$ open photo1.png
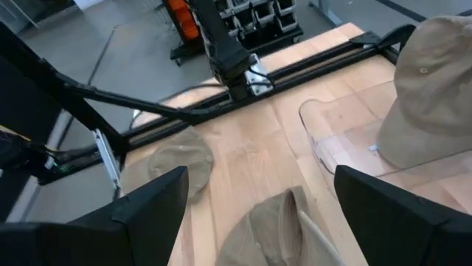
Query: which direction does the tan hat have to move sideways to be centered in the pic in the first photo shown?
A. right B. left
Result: B
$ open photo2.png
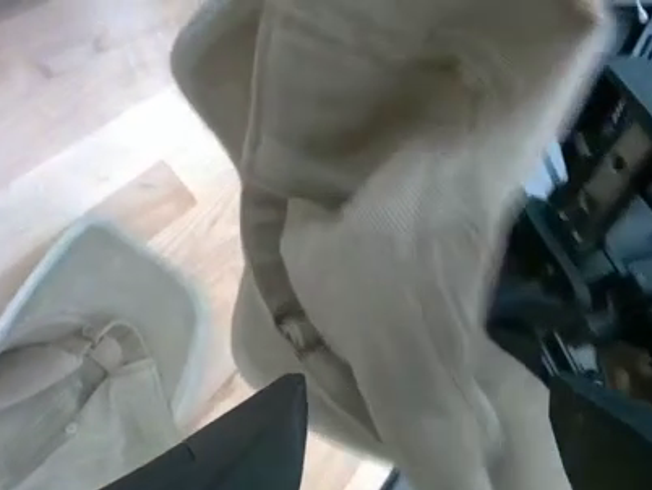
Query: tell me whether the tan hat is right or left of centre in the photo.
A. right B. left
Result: B
